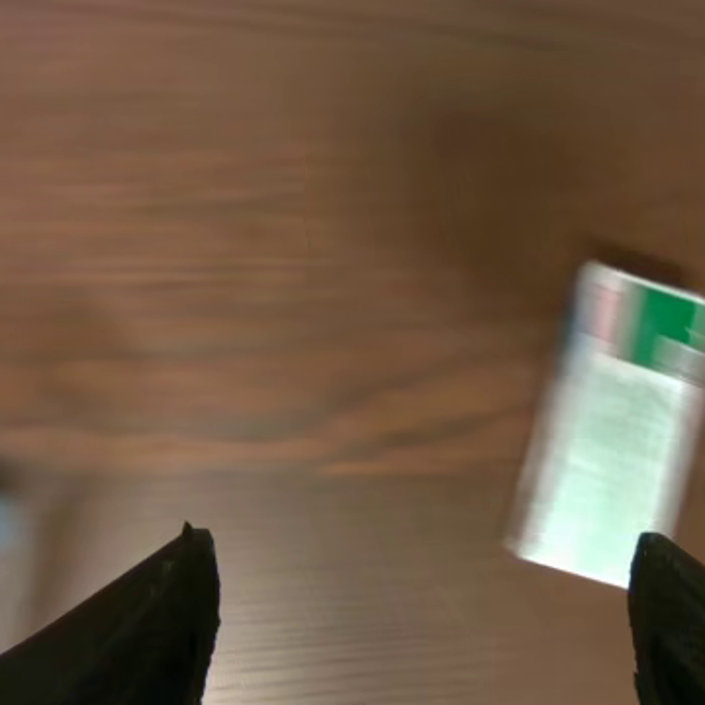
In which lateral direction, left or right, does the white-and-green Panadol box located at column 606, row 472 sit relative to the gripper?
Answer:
right
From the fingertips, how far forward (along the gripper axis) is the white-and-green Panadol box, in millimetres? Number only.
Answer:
129
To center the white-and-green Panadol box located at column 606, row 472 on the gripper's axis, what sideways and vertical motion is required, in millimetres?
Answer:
right: 69 and down: 72
